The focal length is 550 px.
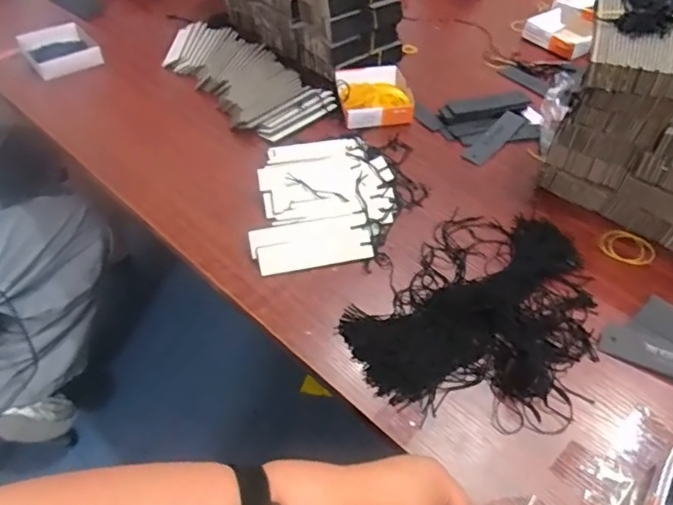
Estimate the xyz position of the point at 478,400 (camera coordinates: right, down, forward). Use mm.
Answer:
(131, 136, 505)

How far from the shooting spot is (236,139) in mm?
780

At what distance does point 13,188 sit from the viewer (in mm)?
1125

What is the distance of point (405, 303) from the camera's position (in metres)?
0.572

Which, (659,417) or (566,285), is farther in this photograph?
(566,285)

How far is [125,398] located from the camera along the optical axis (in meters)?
1.263

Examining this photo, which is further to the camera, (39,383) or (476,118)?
(39,383)

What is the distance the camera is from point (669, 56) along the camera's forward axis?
1.746ft

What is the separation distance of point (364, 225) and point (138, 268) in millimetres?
1237

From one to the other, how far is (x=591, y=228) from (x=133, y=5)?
91.4 cm

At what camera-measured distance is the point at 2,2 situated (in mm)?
1151

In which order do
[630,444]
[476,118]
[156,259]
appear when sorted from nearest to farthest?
[630,444] < [476,118] < [156,259]

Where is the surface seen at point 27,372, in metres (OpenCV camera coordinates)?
(-0.563, 0.218, 0.997)

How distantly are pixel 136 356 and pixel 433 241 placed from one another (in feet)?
3.144

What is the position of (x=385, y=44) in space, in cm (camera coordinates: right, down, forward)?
(7.9, -33.6, 88.2)

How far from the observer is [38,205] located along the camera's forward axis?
951mm

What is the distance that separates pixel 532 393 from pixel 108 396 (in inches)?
41.79

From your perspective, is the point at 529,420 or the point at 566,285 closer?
the point at 529,420

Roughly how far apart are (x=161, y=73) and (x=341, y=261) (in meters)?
0.499

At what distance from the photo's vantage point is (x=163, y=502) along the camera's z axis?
33.7 centimetres

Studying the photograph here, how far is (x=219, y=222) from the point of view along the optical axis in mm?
663

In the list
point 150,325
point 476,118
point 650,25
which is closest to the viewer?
point 650,25

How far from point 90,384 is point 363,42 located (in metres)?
0.992
